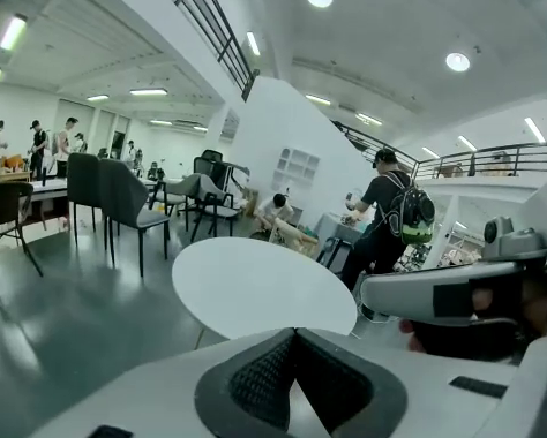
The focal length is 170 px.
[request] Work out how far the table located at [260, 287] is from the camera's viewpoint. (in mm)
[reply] 406 millimetres.
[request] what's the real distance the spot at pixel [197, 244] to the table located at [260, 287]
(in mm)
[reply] 248 millimetres
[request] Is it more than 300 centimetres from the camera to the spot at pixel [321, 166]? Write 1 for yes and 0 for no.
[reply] 1
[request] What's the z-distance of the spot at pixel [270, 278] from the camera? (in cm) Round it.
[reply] Close to 46 centimetres.
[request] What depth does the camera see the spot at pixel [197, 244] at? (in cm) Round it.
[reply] About 52 centimetres from the camera.
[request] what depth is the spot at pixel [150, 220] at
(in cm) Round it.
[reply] About 123 centimetres from the camera.
